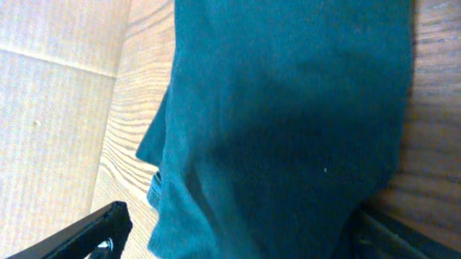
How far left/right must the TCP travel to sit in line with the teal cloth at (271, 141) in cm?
Right by 1.7 cm
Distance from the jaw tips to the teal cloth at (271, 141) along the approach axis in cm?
Roughly 1.6 cm
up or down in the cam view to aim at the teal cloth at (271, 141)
Up
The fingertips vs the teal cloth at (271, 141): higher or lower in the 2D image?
Lower
